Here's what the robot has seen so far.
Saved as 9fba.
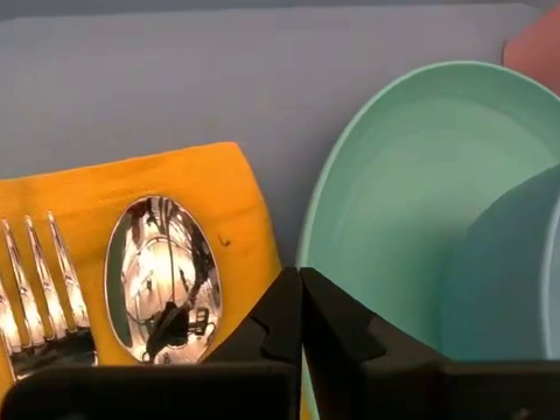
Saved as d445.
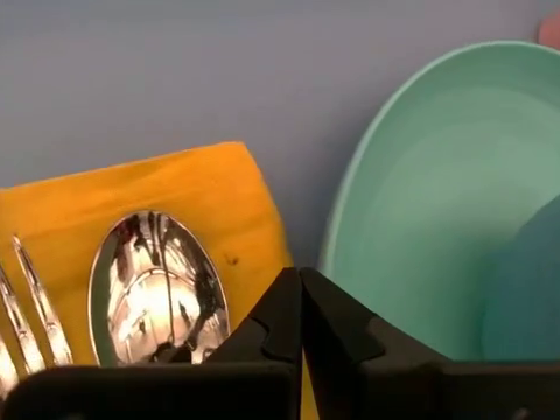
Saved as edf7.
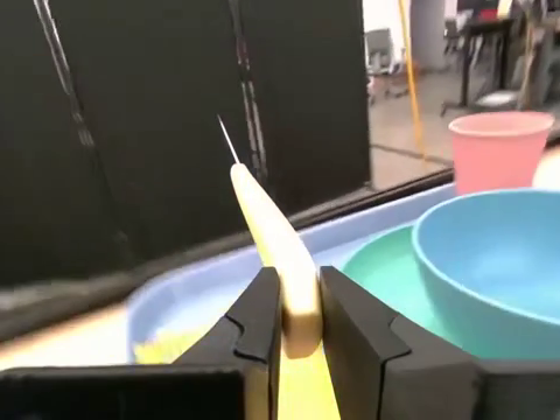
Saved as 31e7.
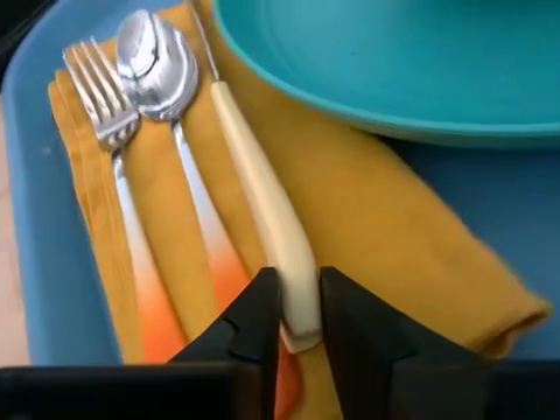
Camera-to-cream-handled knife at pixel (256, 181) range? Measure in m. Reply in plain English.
In this image, the depth of the cream-handled knife at pixel (256, 181) is roughly 0.125 m.
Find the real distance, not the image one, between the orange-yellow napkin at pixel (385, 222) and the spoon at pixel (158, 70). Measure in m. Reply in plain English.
The straight-line distance between the orange-yellow napkin at pixel (385, 222) and the spoon at pixel (158, 70) is 0.128 m.
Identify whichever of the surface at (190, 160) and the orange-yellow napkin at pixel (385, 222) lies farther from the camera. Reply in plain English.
Of the surface at (190, 160) and the orange-yellow napkin at pixel (385, 222), the more remote from the camera is the surface at (190, 160).
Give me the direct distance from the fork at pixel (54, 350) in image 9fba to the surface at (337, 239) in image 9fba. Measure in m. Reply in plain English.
The segment joining the fork at pixel (54, 350) in image 9fba and the surface at (337, 239) in image 9fba has a length of 0.120 m.
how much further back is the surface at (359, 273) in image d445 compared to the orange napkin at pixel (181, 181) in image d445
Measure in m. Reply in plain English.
The difference in camera distance, the surface at (359, 273) in image d445 minus the orange napkin at pixel (181, 181) in image d445, is 0.028 m.
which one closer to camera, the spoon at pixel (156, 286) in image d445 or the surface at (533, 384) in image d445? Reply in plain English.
Comparing how far the spoon at pixel (156, 286) in image d445 and the surface at (533, 384) in image d445 are from the camera, the nearer is the surface at (533, 384) in image d445.
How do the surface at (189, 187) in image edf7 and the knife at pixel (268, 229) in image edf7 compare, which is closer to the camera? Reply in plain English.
When the surface at (189, 187) in image edf7 and the knife at pixel (268, 229) in image edf7 are compared by distance to the camera, the closer is the knife at pixel (268, 229) in image edf7.
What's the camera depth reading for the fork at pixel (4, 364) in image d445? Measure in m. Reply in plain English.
The fork at pixel (4, 364) in image d445 is at a depth of 0.091 m.
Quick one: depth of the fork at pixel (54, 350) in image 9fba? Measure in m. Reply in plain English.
In camera coordinates, the fork at pixel (54, 350) in image 9fba has a depth of 0.114 m.
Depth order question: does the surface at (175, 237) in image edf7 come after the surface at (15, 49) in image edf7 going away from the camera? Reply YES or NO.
YES.
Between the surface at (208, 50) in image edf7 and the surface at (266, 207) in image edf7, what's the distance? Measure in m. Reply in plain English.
The 3D distance between the surface at (208, 50) in image edf7 and the surface at (266, 207) in image edf7 comes to 2.007 m.
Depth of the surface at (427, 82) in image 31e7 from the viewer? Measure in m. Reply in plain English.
Looking through the camera, the surface at (427, 82) in image 31e7 is about 0.136 m away.
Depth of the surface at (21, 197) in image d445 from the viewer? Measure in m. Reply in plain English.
From the lens, the surface at (21, 197) in image d445 is about 0.101 m away.
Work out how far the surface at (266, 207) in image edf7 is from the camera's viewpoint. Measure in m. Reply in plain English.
The surface at (266, 207) in image edf7 is at a depth of 0.134 m.
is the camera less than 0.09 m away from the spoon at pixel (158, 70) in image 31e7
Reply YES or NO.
NO.
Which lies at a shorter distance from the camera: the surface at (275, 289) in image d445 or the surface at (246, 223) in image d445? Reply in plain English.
Between the surface at (275, 289) in image d445 and the surface at (246, 223) in image d445, the one more in the foreground is the surface at (275, 289) in image d445.
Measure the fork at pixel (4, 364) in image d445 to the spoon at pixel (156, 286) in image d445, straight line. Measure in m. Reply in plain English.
The fork at pixel (4, 364) in image d445 and the spoon at pixel (156, 286) in image d445 sit about 0.042 m from each other.
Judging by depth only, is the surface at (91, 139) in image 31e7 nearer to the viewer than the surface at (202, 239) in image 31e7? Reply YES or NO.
NO.
